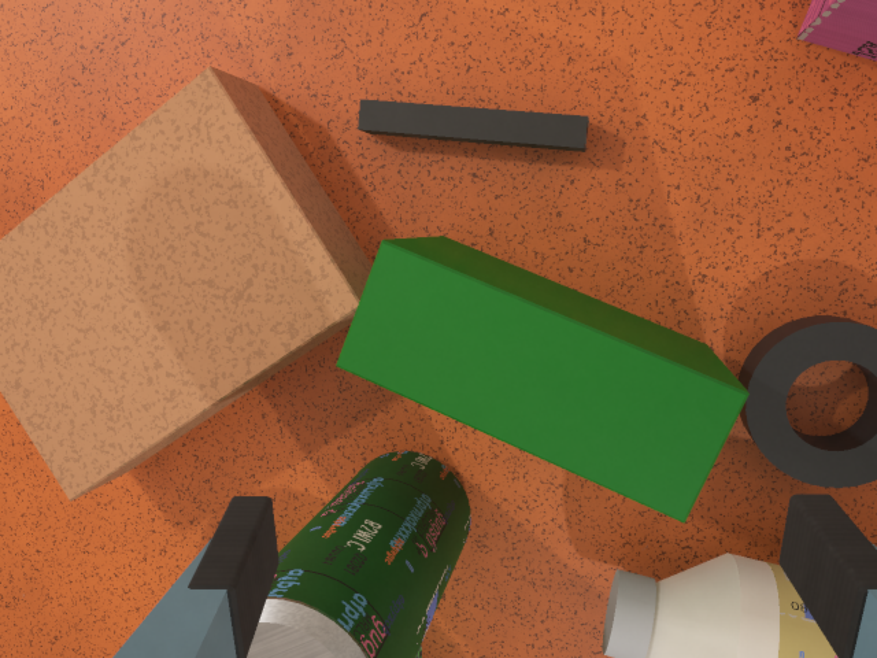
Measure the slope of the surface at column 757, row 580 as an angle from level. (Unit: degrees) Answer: 74°.
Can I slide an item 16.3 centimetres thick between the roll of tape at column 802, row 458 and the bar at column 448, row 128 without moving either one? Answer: No.
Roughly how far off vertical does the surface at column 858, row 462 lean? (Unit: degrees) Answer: 90°.
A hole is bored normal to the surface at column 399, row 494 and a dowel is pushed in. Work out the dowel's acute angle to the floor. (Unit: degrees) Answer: 0°.
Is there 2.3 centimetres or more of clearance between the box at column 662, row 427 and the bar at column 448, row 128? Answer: Yes.
